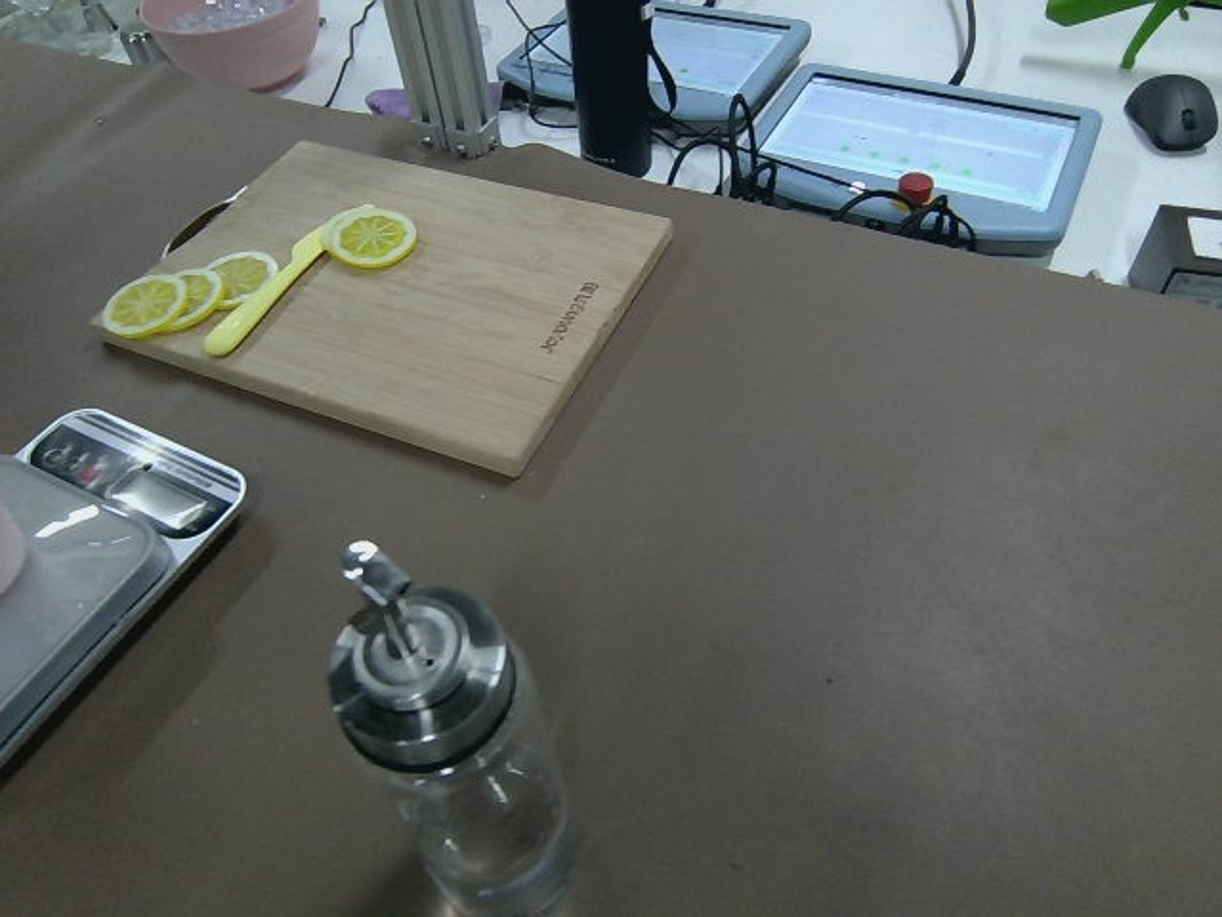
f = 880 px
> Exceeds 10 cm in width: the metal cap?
no
